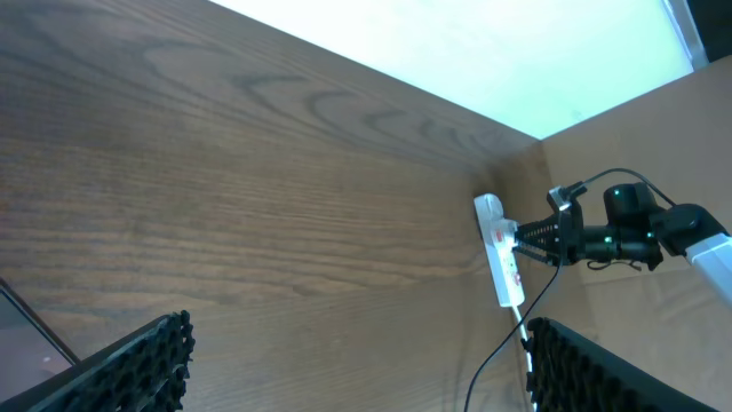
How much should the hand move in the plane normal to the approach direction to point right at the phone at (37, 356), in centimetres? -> It's 22.1 cm left and 12.6 cm down.
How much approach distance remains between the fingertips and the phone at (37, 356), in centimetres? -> It's 10.5 cm.
